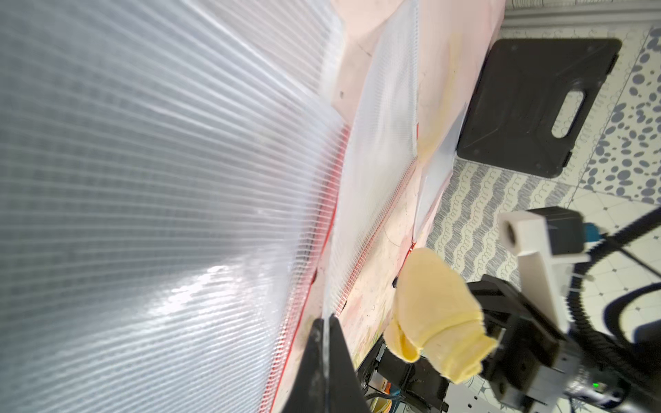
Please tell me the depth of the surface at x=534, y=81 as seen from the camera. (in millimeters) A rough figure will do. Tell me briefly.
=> I'd estimate 443 mm.
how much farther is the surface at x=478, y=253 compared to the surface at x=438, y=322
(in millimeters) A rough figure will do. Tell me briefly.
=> by 476 mm
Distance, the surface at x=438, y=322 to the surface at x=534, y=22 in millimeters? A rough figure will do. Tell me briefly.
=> Roughly 730 mm in a straight line.
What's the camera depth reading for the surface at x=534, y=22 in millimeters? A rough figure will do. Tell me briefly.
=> Depth: 545 mm.
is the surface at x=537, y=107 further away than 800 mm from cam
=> no
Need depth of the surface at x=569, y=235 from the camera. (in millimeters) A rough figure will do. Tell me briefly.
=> Close to 187 mm.
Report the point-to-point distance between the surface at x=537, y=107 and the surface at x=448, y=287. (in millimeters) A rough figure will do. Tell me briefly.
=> Approximately 464 mm.
